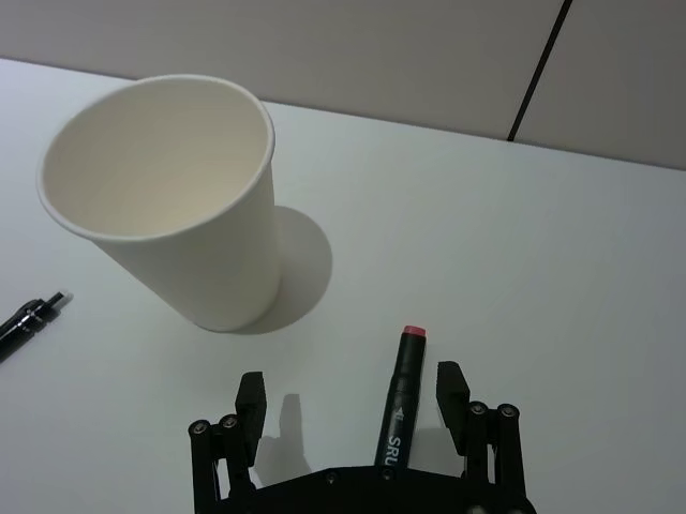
Okay, the red-capped marker seen at (402, 411) versus the spot at (446, 96): which one's closer to the camera? the red-capped marker seen at (402, 411)
Okay, the spot at (436, 168) versus the spot at (364, 304): which one's closer to the camera? the spot at (364, 304)
Okay, the spot at (94, 239) versus the spot at (205, 130): which one's closer to the camera? the spot at (94, 239)
what is distance of the spot at (195, 366) to the camera 23.4cm
How far is the spot at (418, 46) from where the picture was taken? 26.6cm
how far apart the red-capped marker seen at (402, 411) and the spot at (195, 366) 11.5cm
